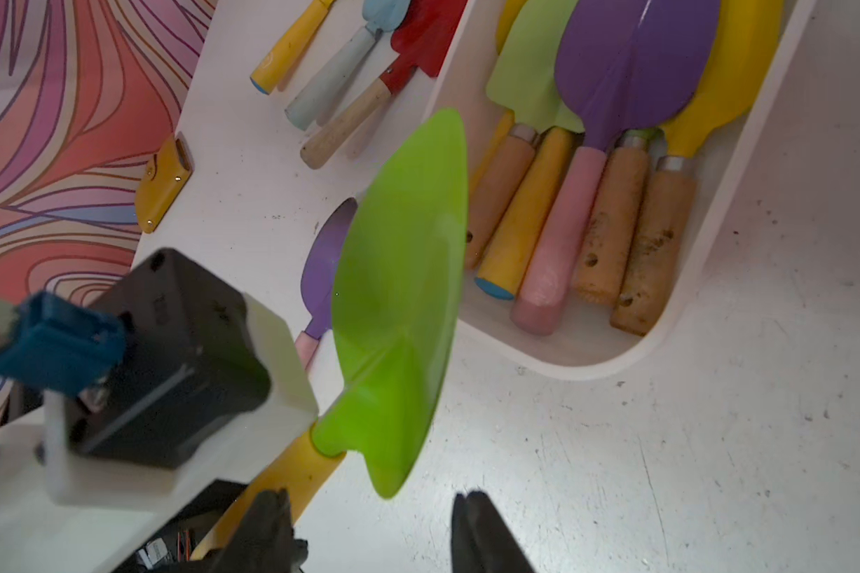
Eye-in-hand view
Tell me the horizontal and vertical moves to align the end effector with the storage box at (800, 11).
right 16.6 centimeters / up 8.4 centimeters
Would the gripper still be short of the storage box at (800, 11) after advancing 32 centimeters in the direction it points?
no
